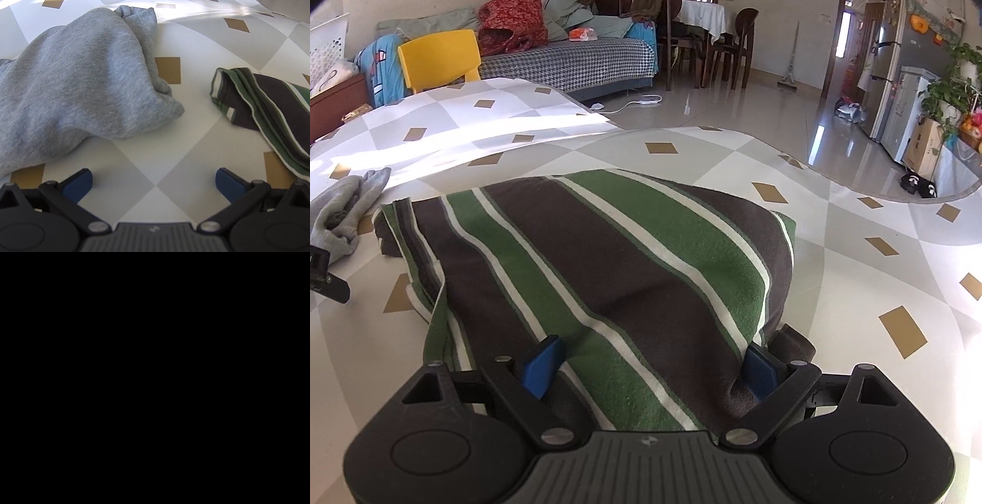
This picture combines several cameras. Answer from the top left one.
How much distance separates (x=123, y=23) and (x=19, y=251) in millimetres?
219

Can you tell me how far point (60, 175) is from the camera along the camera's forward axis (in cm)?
15.1

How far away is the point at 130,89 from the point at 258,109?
5.09 inches

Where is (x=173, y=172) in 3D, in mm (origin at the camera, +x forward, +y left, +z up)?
(157, -15, -39)

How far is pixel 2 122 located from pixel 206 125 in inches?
7.19

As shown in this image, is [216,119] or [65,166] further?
[216,119]

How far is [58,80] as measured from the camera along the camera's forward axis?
0.423 ft

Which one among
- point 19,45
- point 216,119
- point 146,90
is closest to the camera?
point 146,90

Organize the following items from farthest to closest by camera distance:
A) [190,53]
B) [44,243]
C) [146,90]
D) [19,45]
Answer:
[19,45] → [190,53] → [146,90] → [44,243]

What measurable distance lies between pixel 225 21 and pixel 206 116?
0.675 feet

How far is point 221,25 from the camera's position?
0.265 m

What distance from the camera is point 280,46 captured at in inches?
10.33

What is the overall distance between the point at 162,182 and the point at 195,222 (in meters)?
0.043

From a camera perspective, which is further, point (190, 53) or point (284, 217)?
point (190, 53)

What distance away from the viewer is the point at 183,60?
21.7 centimetres

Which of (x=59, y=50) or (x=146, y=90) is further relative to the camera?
(x=59, y=50)

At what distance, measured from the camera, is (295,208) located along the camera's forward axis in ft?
0.190

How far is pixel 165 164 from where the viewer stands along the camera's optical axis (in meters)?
0.160

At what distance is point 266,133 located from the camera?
0.551 ft

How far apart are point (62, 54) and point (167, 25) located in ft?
0.552

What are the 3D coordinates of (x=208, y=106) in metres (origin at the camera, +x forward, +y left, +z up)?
(0.188, -0.054, 0.020)

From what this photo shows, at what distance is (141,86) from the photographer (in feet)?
0.449

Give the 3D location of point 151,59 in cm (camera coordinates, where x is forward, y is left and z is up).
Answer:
(18.6, 0.4, 6.8)
